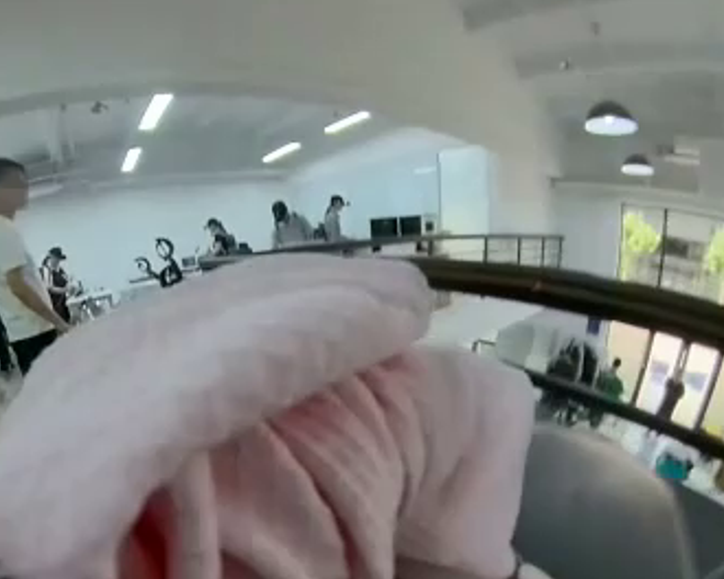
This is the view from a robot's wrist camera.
**Question:** Is point 380,108 farther from the camera than point 3,218, or is it the other way around? Reply in plain English.
**Answer:** From the camera's viewpoint, the farther of point 380,108 and point 3,218 is point 380,108.

**Question:** From this vantage point, how far off is point 7,229? Reply in plain English.
**Answer:** Point 7,229 lies at roughly 995 mm from the camera.

**Question:** For point 270,80 and point 521,270, whose distance to the camera is larger? Reply in plain English.
**Answer:** From the camera's viewpoint, the farther of point 270,80 and point 521,270 is point 270,80.

**Question:** Could you check which is nearer to the camera, point 332,93 or point 27,297? Reply in plain English.
**Answer:** Depth-wise, of point 332,93 and point 27,297, the nearer is point 27,297.

